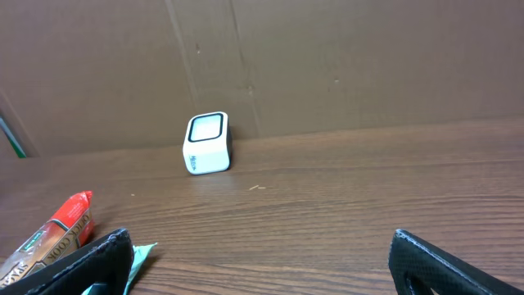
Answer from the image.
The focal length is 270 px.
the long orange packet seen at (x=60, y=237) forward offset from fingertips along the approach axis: 0.198 m
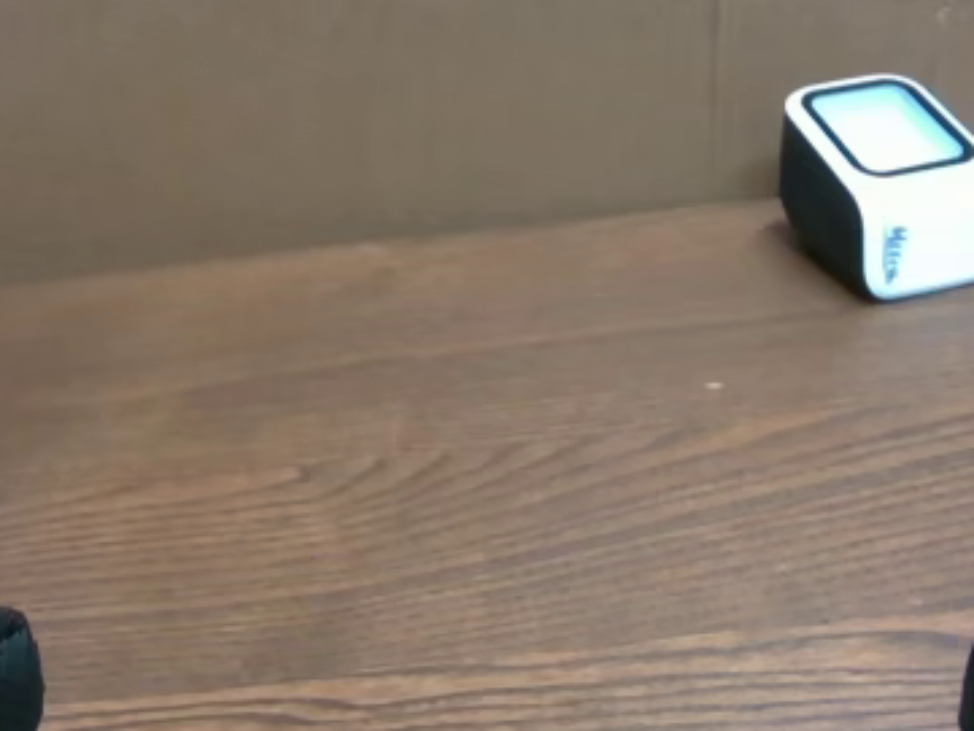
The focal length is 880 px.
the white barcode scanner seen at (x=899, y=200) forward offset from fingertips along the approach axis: 0.373 m
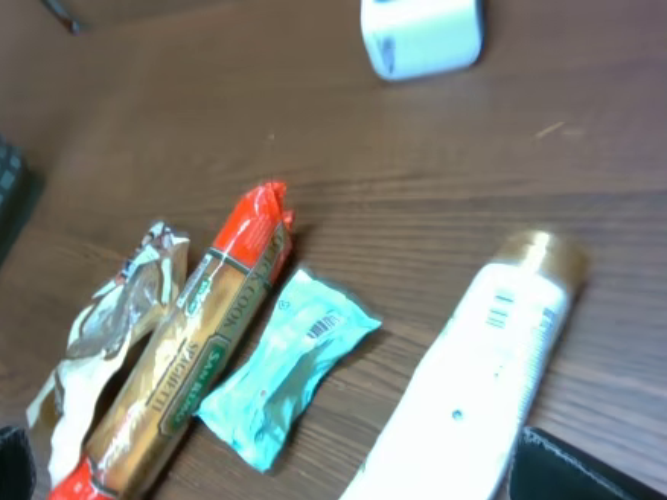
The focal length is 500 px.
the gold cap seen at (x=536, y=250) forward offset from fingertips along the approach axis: 0.176 m
